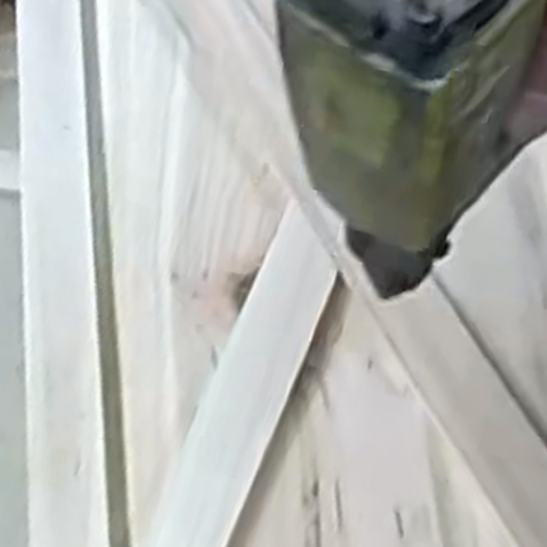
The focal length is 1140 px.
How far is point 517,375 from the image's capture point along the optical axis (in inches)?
16.70

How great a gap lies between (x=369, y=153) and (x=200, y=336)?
0.558 ft

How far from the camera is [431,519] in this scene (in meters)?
0.400

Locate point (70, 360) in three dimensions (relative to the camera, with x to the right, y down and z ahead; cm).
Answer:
(-7.2, 3.0, 41.1)

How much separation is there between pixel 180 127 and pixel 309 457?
14.2 centimetres

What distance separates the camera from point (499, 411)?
403mm

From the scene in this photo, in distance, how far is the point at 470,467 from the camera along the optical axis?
0.399m

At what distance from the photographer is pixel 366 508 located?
15.86 inches

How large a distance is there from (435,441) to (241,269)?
0.312 ft

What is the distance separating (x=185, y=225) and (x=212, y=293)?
1.22 inches

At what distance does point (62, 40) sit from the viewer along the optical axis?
1.535 feet

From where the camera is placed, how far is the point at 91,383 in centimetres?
41.2

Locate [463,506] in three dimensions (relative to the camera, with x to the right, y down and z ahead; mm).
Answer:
(64, 78, 398)

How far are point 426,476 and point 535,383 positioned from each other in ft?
0.178

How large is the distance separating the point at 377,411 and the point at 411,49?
203mm

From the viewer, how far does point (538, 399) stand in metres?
0.418

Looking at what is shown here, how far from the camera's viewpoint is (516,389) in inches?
16.01

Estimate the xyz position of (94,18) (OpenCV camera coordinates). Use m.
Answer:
(-0.077, -0.109, 0.482)
